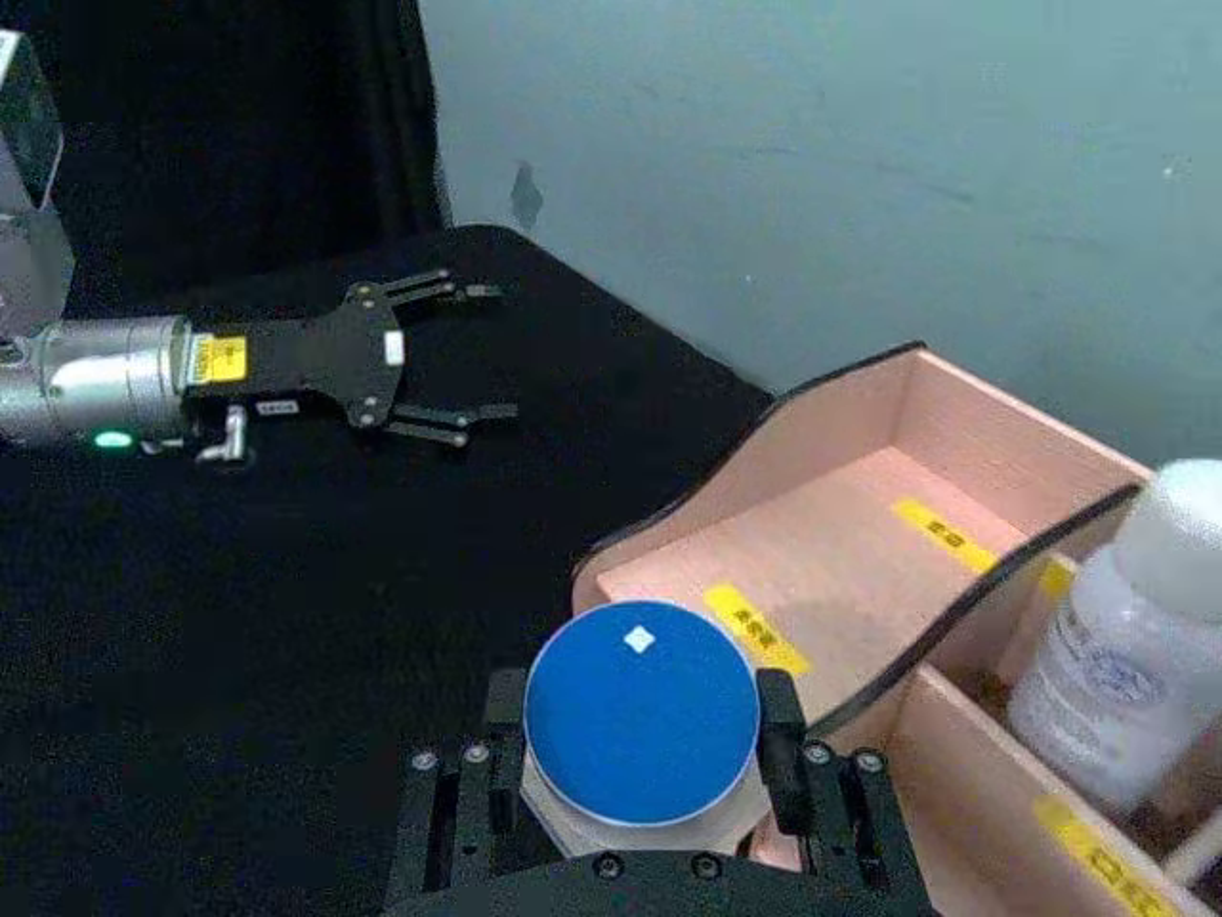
The span of the blue lid at column 642, row 702 from edge to edge is five centimetres.
